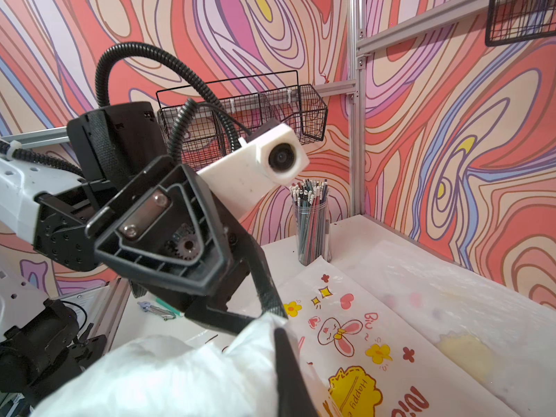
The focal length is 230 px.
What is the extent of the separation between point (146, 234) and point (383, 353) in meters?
0.369

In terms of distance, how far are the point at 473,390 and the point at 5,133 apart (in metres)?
0.922

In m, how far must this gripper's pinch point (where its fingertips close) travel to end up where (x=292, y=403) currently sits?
0.036

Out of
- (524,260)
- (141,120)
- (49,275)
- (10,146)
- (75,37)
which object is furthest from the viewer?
(49,275)

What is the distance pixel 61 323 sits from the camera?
0.337m

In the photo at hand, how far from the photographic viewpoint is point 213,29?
1.811 ft

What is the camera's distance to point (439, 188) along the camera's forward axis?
550 millimetres

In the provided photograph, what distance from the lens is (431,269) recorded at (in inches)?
17.75

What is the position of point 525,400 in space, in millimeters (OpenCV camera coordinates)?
(294, 212, 285)

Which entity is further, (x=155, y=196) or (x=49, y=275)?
(x=49, y=275)

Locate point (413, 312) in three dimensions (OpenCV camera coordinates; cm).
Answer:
(23.2, 16.7, 40.6)

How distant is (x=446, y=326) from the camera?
1.248 ft

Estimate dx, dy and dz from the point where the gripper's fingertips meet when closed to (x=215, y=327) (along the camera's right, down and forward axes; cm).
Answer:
(-3.7, 1.8, 4.8)

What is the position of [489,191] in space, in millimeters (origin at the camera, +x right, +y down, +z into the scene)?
(404, -30, 457)

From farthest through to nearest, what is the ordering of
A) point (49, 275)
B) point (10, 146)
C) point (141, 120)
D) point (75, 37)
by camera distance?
1. point (49, 275)
2. point (75, 37)
3. point (10, 146)
4. point (141, 120)

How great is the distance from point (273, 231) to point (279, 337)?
2.215 ft

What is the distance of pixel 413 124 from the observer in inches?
22.69

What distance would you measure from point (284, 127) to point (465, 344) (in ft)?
1.334

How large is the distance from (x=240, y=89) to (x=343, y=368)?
60.0cm

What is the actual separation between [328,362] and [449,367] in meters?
0.162

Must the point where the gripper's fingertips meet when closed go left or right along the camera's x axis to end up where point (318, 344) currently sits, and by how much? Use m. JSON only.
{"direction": "right", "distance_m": 0.066}

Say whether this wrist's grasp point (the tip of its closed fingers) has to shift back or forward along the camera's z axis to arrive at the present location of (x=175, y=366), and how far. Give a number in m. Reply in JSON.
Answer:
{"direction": "back", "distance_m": 0.030}

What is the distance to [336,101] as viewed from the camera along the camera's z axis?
703mm

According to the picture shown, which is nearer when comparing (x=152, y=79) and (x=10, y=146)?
(x=10, y=146)

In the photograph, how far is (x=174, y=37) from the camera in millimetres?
532

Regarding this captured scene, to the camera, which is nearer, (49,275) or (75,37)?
(75,37)

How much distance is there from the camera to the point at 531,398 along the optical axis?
28.7 centimetres
